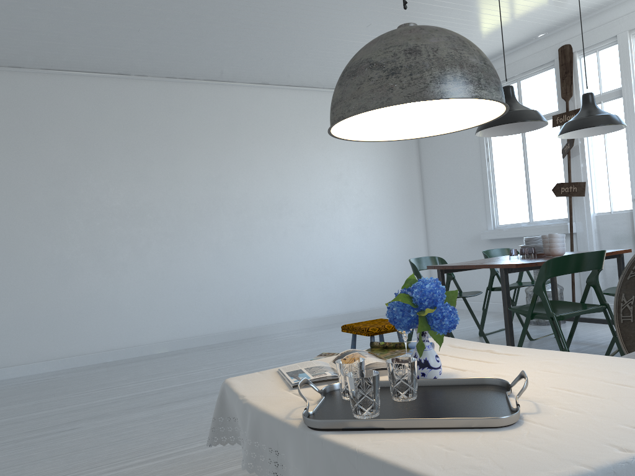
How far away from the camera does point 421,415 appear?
1487 mm

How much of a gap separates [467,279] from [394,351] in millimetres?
6680

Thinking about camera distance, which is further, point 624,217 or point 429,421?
point 624,217

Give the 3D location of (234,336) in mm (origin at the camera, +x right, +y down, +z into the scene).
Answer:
(-1173, 1242, 7732)

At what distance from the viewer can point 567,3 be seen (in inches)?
243

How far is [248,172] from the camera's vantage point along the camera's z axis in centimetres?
797

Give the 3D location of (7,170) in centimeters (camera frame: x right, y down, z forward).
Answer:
(-367, -92, 651)

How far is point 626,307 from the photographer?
12.7 feet

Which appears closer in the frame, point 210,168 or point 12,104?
point 12,104

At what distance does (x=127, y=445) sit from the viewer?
3645 millimetres

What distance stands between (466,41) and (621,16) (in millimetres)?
5785

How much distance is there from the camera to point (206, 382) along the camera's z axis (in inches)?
208

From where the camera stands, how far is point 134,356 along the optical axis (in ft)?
23.2

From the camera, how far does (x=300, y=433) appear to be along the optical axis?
1.51m

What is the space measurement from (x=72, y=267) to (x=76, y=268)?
4 centimetres

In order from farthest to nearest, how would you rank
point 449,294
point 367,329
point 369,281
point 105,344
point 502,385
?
point 369,281 > point 105,344 > point 367,329 > point 449,294 > point 502,385

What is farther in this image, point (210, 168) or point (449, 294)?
point (210, 168)

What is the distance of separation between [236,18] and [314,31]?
979mm

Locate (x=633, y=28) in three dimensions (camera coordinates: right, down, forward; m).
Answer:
(3.51, -2.44, 6.10)

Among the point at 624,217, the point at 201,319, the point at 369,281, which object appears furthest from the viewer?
the point at 369,281

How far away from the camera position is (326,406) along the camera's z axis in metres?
1.65

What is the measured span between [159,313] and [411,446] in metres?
6.43

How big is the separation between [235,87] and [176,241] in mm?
2388
